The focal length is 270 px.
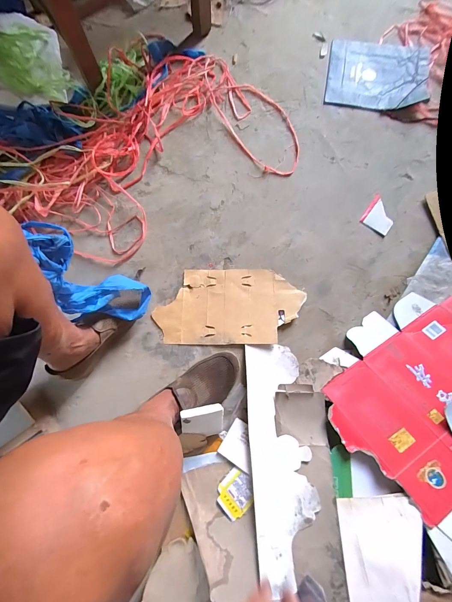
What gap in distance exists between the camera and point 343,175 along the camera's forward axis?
787 millimetres

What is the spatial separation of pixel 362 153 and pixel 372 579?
98.5 cm

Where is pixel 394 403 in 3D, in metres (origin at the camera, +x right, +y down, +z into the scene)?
(0.369, 0.225, 0.597)

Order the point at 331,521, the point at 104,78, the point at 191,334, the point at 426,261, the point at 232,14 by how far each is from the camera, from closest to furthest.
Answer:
the point at 331,521
the point at 191,334
the point at 426,261
the point at 104,78
the point at 232,14

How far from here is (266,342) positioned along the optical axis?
0.66 meters

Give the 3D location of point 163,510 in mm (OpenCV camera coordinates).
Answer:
(-39, 131, 171)

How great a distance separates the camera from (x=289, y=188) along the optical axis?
76.8cm

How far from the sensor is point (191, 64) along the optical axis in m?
0.87

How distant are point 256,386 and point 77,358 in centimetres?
39.1

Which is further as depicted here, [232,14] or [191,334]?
[232,14]

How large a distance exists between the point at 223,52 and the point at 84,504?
1.24 metres

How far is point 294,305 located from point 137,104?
0.74 meters

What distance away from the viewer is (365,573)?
1.482ft

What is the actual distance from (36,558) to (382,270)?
0.81 metres

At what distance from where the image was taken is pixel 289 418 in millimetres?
609

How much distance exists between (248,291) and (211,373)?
0.23 meters

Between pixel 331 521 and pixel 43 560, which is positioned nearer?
pixel 43 560

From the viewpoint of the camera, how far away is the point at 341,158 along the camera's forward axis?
80.1 centimetres

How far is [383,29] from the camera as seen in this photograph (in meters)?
1.01

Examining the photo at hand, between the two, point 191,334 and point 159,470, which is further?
point 191,334

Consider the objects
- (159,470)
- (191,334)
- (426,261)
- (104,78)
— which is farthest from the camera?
(104,78)

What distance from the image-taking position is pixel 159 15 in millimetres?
972

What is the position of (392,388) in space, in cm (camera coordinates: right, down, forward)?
(37.4, 19.7, 61.4)
